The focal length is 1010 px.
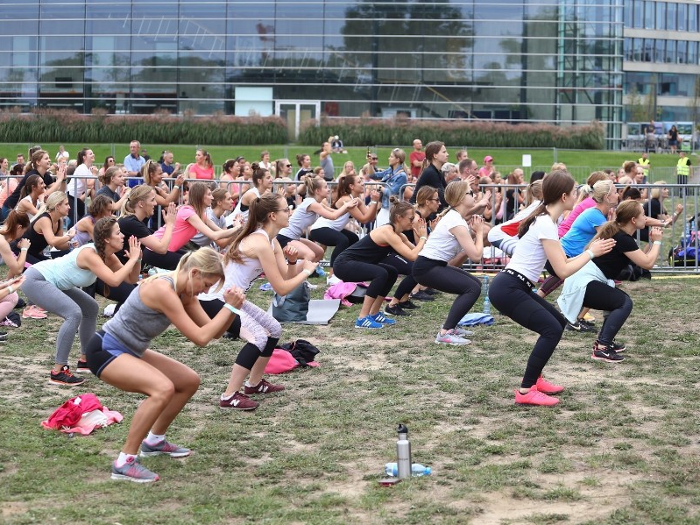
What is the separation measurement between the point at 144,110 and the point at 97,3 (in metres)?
6.11

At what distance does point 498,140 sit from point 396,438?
4112cm

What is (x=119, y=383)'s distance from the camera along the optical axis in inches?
258

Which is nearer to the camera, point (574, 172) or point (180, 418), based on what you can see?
point (180, 418)

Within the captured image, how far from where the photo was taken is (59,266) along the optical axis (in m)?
9.01

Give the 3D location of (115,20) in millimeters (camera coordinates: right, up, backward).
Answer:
(-12054, 12415, -51892)

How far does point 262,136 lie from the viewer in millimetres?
47121

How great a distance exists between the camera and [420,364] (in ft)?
32.3

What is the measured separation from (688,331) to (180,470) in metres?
6.77

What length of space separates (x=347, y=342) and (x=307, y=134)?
3672cm

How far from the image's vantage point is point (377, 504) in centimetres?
596

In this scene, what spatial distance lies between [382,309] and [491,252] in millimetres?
3417

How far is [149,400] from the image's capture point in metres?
6.49

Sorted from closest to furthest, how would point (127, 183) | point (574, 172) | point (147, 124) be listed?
point (127, 183) < point (574, 172) < point (147, 124)

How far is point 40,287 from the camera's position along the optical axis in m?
8.96

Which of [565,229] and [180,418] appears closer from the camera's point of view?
[180,418]

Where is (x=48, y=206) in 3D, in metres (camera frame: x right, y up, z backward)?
(-3.15, 0.59, -10.58)

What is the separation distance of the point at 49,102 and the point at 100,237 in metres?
46.1

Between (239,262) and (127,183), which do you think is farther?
(127,183)

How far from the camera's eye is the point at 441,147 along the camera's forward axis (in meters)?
13.7

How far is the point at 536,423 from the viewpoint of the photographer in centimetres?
771

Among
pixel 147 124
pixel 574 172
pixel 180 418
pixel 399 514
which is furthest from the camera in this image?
pixel 147 124

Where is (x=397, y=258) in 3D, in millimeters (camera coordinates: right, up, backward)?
(586, 43, -12489)
